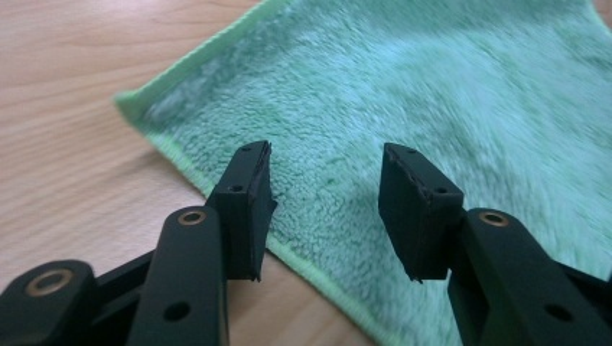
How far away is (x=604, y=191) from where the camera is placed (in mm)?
145

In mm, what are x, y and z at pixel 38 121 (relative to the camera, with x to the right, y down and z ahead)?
(-89, -17, 103)

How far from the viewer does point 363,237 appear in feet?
0.326

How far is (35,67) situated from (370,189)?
0.412ft

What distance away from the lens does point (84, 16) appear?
0.405ft

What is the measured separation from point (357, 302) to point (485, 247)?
4.3 centimetres

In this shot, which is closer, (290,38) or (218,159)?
(218,159)

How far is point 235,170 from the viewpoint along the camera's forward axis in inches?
3.23

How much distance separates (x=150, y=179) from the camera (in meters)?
0.104

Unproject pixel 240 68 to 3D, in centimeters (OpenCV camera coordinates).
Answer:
(-2.5, -4.0, 11.8)

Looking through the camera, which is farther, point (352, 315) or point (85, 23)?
point (85, 23)

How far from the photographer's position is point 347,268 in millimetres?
95

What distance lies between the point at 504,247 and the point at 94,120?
0.415ft

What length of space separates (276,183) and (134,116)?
51 millimetres

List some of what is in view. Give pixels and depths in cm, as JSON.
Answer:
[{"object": "cloth", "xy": [446, 92], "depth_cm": 14.7}]

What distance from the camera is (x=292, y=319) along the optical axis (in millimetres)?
98

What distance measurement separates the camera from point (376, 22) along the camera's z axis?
0.520ft

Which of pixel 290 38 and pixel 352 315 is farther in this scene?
pixel 290 38
